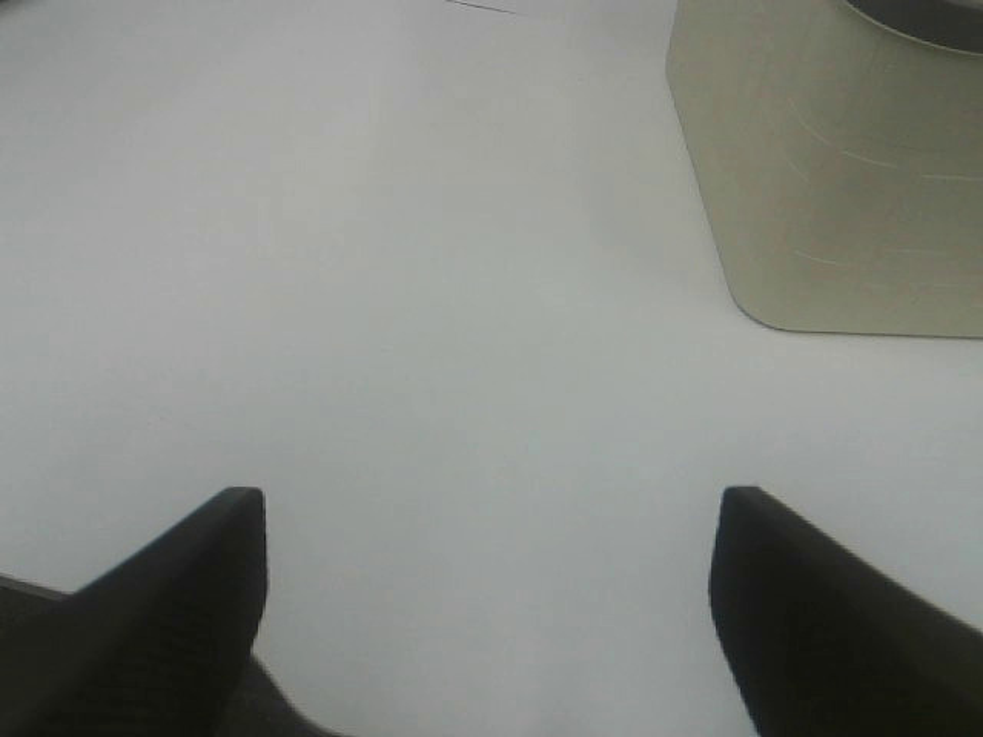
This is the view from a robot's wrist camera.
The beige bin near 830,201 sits 33.0 centimeters from the gripper's fingertips.
